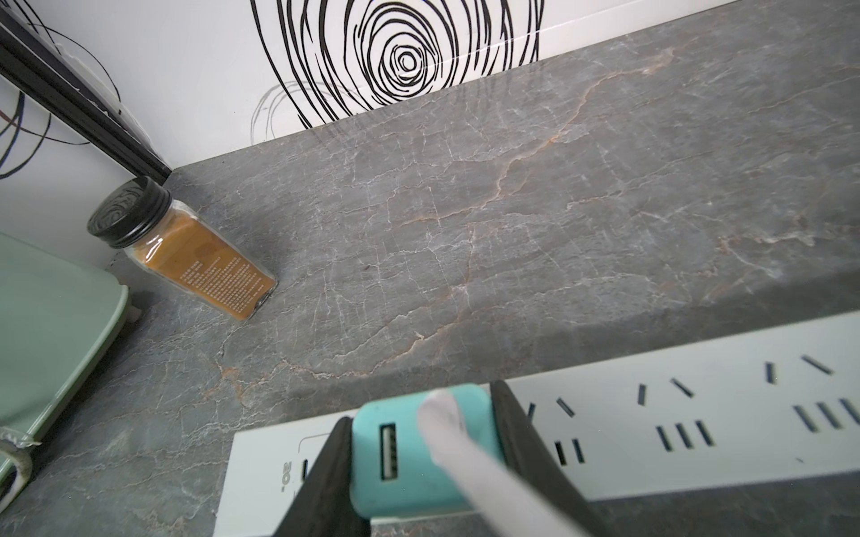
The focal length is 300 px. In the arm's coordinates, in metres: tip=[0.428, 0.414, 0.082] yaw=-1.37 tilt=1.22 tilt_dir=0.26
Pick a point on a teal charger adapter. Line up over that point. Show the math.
Teal charger adapter: pixel (399, 464)
Spot straight below the gripper: (425, 439)
Offset right in the picture ≈ -0.002 m
Offset up in the picture ≈ -0.011 m
Picture right, in the arm's axes = (cos(yaw), sin(yaw)) = (cos(-1.37), sin(-1.37)) = (0.199, -0.980)
Picture up, in the arm's axes = (-sin(yaw), cos(yaw)) = (0.980, 0.199)
Move = offset right * picture right + offset up * picture up = -0.002 * (0.199, -0.980) + (-0.011) * (0.980, 0.199) = (-0.011, 0.000) m
Goal = tip + move = (0.428, 0.414) + (-0.011, 0.000) = (0.417, 0.414) m
Distance to move = sqrt((-0.011)^2 + 0.000^2) = 0.011 m
Lined up to begin with (within 0.02 m)? 0.011 < 0.02, so yes
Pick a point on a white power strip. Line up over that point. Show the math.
White power strip: pixel (697, 419)
Spot straight below the gripper: (425, 439)
Offset right in the picture ≈ 0.096 m
Offset up in the picture ≈ 0.010 m
Picture right, in the arm's axes = (cos(yaw), sin(yaw)) = (cos(-1.37), sin(-1.37)) = (0.199, -0.980)
Picture up, in the arm's axes = (-sin(yaw), cos(yaw)) = (0.980, 0.199)
Move = offset right * picture right + offset up * picture up = 0.096 * (0.199, -0.980) + 0.010 * (0.980, 0.199) = (0.029, -0.092) m
Goal = tip + move = (0.428, 0.414) + (0.029, -0.092) = (0.457, 0.322) m
Distance to move = sqrt(0.029^2 + (-0.092)^2) = 0.096 m
Lined up to begin with (within 0.02 m)? 0.096 >= 0.02, so no
